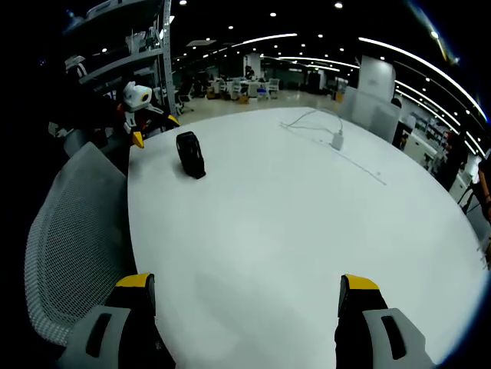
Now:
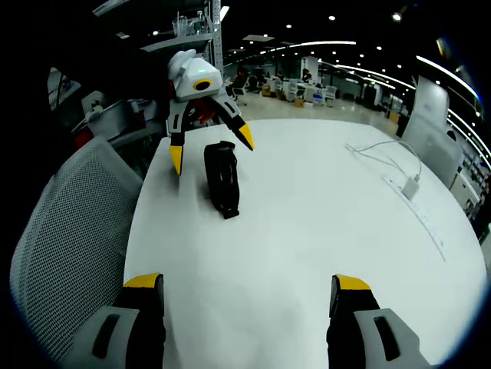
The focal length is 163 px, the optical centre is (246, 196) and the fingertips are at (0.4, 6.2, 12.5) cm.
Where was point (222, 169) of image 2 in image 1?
[192, 145]
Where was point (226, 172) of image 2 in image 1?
[194, 147]
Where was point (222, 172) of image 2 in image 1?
[192, 147]
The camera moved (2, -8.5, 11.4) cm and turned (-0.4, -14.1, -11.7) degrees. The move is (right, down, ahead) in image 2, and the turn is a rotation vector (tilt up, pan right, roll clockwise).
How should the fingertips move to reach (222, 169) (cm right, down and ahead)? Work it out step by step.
Match in image 1: (192, 145)
Lens distortion: too large to triangulate
Depth ≈ 22.1 cm
Right of the camera = (x − centre x) × depth / focal length = (222 − 246) × 22.1 / 163 = -3.3 cm
Down from the camera = (y − centre y) × depth / focal length = (169 − 196) × 22.1 / 163 = -3.7 cm
Offset = (right, down, depth) − fingertips = (-3.3, -3.7, 22.1) − (0.4, 6.2, 12.5) = (-3.7, -9.9, 9.6) cm
If I closed now, would that point be between the fingertips? no
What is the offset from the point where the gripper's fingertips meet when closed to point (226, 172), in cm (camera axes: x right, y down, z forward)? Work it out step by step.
Match in image 1: (194, 147)
Lens distortion: too large to triangulate
Depth ≈ 22.2 cm
Right of the camera = (x − centre x) × depth / focal length = (226 − 246) × 22.2 / 163 = -2.7 cm
Down from the camera = (y − centre y) × depth / focal length = (172 − 196) × 22.2 / 163 = -3.3 cm
Offset = (right, down, depth) − fingertips = (-2.7, -3.3, 22.2) − (0.4, 6.2, 12.5) = (-3.1, -9.5, 9.7) cm
If I closed now, would that point be between the fingertips? no
